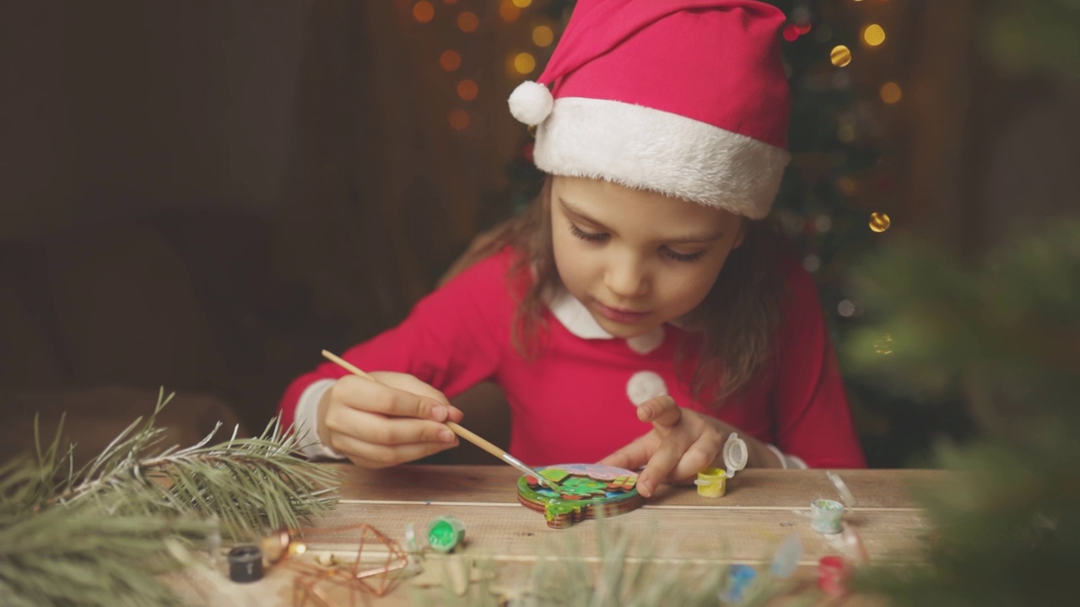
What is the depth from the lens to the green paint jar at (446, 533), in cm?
72.7
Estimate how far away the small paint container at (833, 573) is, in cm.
64.6
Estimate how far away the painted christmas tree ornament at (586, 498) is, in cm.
85.3
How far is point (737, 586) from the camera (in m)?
0.590
